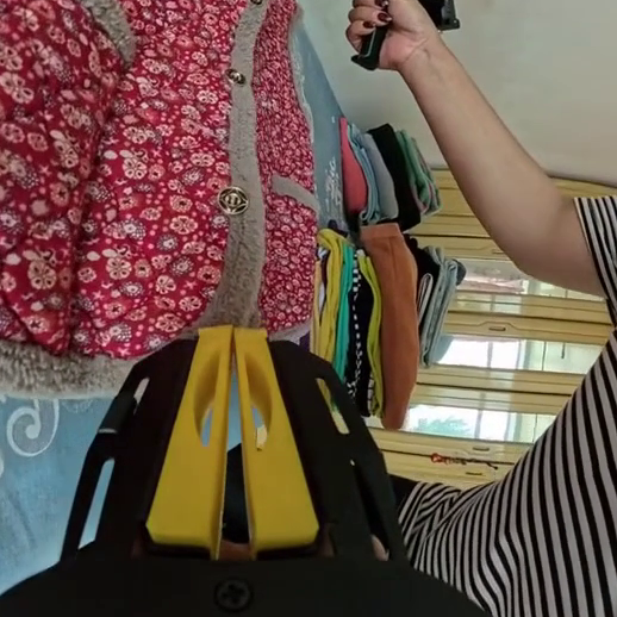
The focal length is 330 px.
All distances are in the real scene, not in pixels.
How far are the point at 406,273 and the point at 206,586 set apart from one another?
2.764 ft

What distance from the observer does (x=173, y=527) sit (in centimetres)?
5.4

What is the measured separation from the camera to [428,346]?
1.136 meters

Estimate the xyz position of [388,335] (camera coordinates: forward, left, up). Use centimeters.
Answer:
(83.2, -20.2, -6.4)

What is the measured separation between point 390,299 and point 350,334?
12.9cm

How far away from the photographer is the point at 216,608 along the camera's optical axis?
39 mm

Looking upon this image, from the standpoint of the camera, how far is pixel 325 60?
116.0cm

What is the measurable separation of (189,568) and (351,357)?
31.88 inches

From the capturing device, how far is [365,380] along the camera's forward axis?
2.727 feet

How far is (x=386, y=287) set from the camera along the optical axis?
0.827m

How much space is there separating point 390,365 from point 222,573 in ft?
2.714

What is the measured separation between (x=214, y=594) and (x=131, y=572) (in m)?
0.015

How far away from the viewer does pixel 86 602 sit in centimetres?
3.3

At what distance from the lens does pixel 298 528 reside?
6.1 centimetres

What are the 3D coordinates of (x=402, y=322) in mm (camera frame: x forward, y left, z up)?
(824, -232, -31)

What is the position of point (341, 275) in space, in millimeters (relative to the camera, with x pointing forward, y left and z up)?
(853, -84, 83)

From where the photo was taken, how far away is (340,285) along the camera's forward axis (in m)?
0.852
